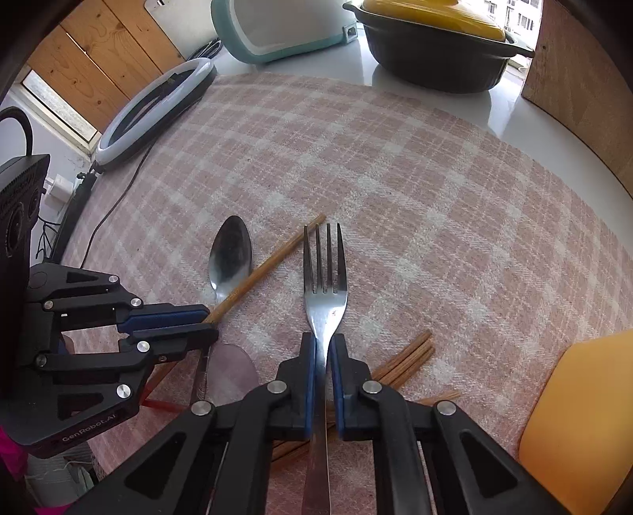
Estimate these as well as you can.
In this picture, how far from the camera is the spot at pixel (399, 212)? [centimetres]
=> 14 cm.
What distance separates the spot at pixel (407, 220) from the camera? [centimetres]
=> 14 cm.
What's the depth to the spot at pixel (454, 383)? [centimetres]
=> 11 cm.
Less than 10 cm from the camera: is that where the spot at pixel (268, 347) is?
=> No.
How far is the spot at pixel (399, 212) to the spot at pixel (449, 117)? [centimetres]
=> 11 cm.
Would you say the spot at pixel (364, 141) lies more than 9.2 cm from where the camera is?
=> Yes.
